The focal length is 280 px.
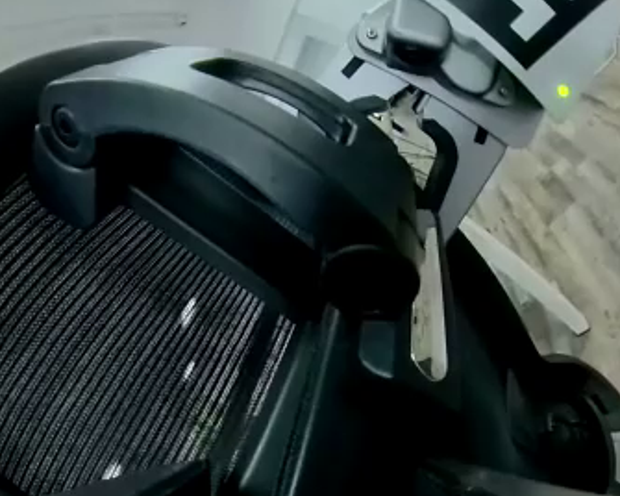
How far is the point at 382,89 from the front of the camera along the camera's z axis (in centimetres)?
15.0

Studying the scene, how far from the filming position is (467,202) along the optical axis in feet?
0.528

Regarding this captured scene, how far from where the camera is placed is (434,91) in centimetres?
13.9

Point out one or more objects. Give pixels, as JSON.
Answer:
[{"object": "mesh backrest", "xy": [82, 345]}]

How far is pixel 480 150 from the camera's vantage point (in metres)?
0.146

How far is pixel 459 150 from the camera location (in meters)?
0.150

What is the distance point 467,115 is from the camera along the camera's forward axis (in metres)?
0.139

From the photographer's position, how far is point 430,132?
0.509 feet

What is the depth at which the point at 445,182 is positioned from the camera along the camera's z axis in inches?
6.35
